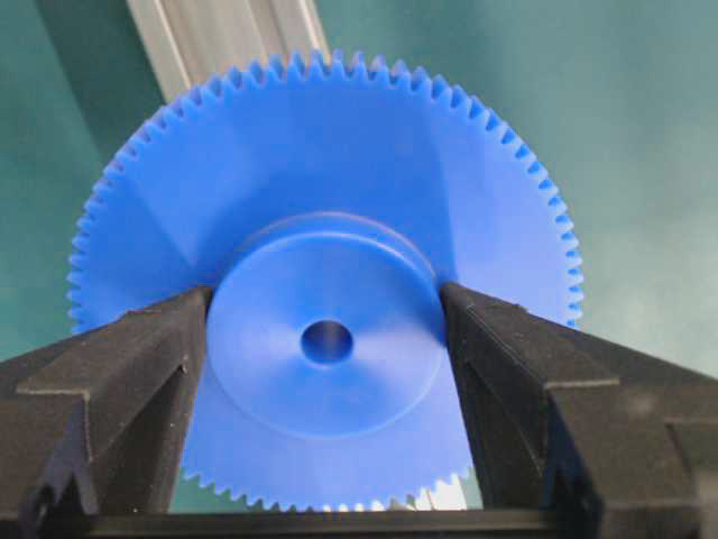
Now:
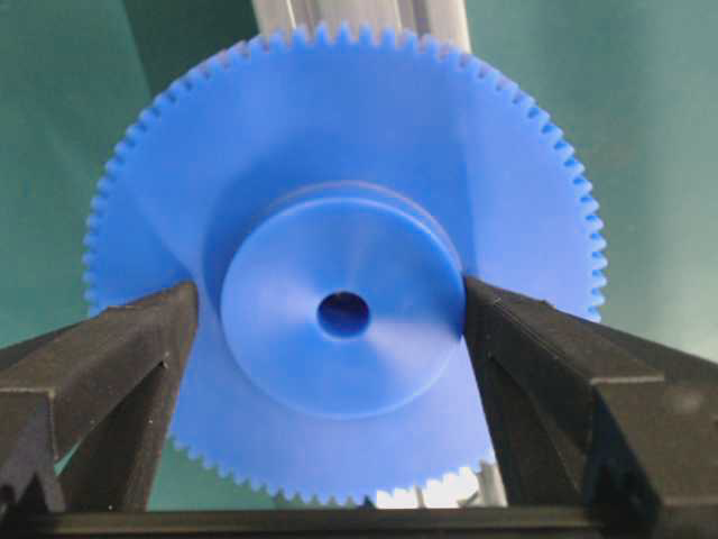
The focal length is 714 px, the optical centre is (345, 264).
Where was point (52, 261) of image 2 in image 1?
[30, 291]
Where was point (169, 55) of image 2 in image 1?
[102, 116]
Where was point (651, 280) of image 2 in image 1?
hidden
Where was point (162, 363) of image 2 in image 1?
on the gripper
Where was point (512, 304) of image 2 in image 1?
on the gripper
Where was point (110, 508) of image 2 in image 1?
on the gripper
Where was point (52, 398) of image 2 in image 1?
on the gripper
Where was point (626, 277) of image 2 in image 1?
hidden
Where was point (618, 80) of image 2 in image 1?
hidden
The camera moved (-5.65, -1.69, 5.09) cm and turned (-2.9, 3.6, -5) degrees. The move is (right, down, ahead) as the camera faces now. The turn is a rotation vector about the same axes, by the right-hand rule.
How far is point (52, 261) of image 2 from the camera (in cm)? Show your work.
Same point in image 1: (30, 291)
Lens distortion: small
With the camera's turn undone = (30, 291) rotated by (2.9, -3.6, 5) degrees = (-25, 225)
Parallax in x = -25 - 52 = -77 px
Pixels from centre = -25 - 345 = -370 px
Depth = (focal length * move right - pixels from centre * move ahead) / parallax = (714 * (-5.65) - (-370) * 5.09) / (-77) = (-4034.1 - (-1883.3)) / (-77) = -2150.8 / (-77) = 27.9 cm
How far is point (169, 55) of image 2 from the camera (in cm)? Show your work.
Same point in image 1: (102, 116)
Lens distortion: small
With the camera's turn undone = (102, 116) rotated by (2.9, -3.6, 5) degrees = (63, 50)
Parallax in x = 63 - 169 = -106 px
Pixels from centre = 63 - 345 = -282 px
Depth = (focal length * move right - pixels from centre * move ahead) / parallax = (714 * (-5.65) - (-282) * 5.09) / (-106) = (-4034.1 - (-1435.38)) / (-106) = -2598.72 / (-106) = 24.5 cm
